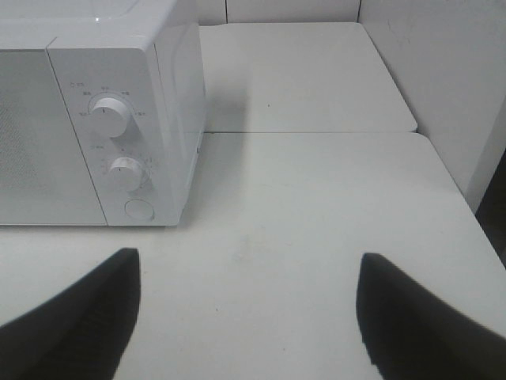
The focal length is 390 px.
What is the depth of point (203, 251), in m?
0.48
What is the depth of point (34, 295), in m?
0.44
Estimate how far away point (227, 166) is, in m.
0.61
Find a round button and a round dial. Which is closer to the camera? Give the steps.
Round button: pixel (137, 209), depth ≈ 48.3 cm
Round dial: pixel (127, 172), depth ≈ 43.0 cm
Comparison: 43.0 < 48.3
Answer: round dial
